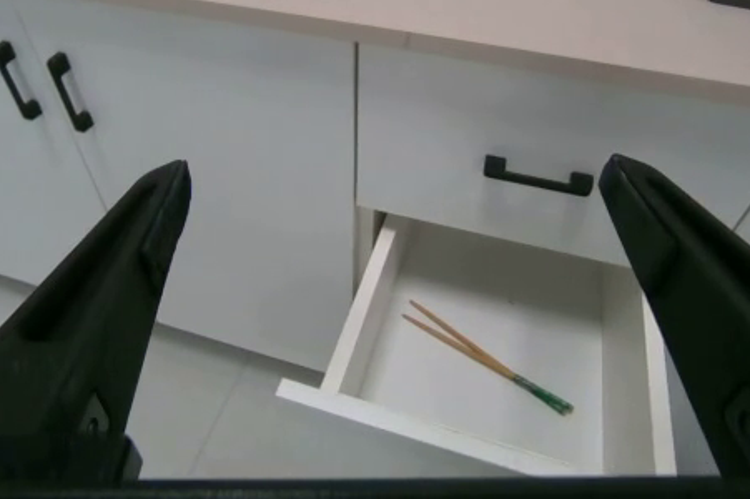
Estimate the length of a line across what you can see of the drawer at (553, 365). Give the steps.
Actual span: about 32.3 cm
Opposite edges: (347, 318), (665, 391)
Apparent span = sqrt((665 - 347)^2 + (391 - 318)^2) = 326 px
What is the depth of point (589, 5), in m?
0.50
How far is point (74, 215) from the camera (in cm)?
82.8
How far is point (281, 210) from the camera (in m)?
0.68
